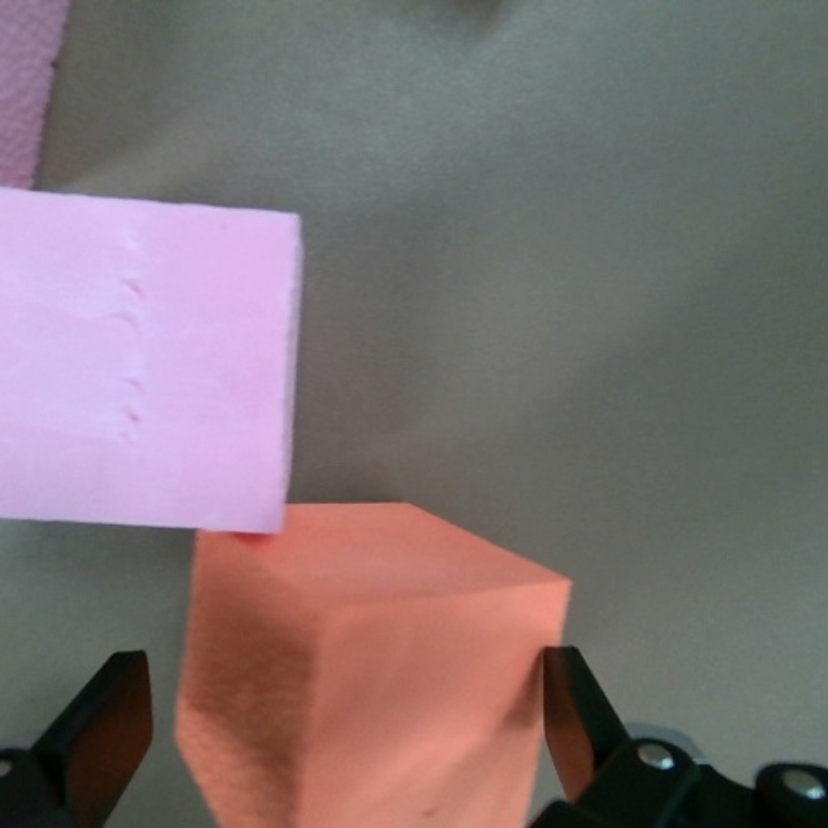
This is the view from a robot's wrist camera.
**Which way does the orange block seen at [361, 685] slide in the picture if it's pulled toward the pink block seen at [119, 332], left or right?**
Left

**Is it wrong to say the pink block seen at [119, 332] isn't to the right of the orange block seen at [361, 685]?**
No

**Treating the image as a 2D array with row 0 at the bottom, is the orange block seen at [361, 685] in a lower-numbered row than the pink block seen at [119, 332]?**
Yes

